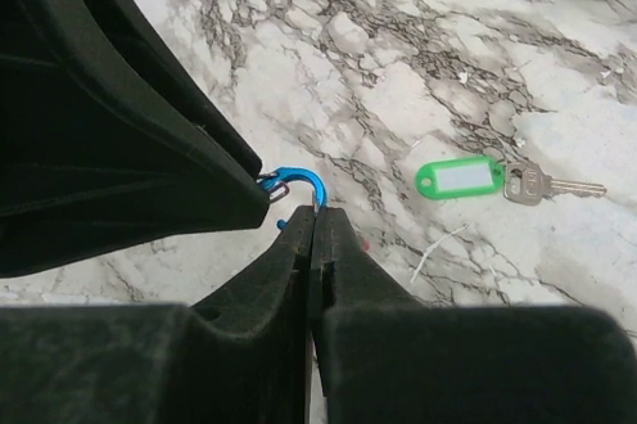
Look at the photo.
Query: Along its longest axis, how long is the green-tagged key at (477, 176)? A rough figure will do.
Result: Around 5 cm
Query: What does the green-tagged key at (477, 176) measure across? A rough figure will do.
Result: Around 2 cm
